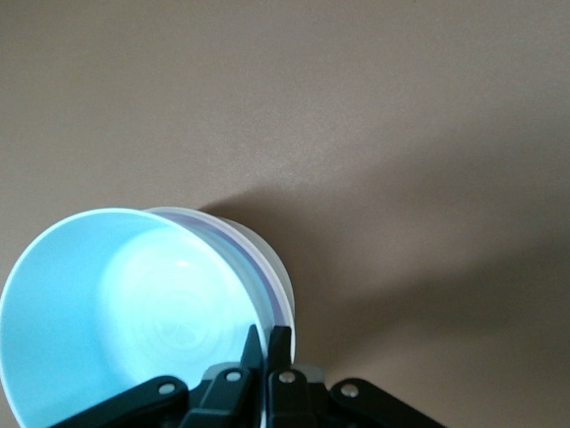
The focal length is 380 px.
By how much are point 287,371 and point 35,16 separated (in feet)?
0.877

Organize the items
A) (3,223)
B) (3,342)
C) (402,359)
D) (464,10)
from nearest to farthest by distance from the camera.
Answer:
(3,342)
(464,10)
(402,359)
(3,223)

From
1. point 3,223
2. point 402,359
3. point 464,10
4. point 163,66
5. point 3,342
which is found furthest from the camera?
point 3,223

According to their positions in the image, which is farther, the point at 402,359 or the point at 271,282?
the point at 402,359

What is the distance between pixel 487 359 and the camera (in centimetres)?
19.0

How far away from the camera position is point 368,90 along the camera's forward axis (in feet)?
0.636

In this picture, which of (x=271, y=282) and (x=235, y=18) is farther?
(x=235, y=18)

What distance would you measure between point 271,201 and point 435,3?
130 millimetres

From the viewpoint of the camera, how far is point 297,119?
8.09 inches

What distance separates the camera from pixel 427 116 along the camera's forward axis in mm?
187

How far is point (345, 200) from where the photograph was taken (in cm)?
20.2

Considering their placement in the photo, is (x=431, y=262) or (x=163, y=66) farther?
(x=163, y=66)

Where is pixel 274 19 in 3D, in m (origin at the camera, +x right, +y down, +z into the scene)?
(-0.005, -0.105, 0.203)

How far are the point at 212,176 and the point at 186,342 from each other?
0.301 feet

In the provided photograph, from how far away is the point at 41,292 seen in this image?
6.63 inches

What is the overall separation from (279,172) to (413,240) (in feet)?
0.262

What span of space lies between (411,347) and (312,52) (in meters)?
0.165

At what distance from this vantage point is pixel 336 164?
20.2 cm

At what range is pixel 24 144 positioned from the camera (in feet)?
0.840

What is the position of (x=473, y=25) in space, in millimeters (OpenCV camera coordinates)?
(90, -91, 177)

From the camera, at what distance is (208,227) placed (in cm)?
17.9

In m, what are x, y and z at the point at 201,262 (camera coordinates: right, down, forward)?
(-0.041, 0.024, 0.191)

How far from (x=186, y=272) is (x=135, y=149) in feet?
0.294
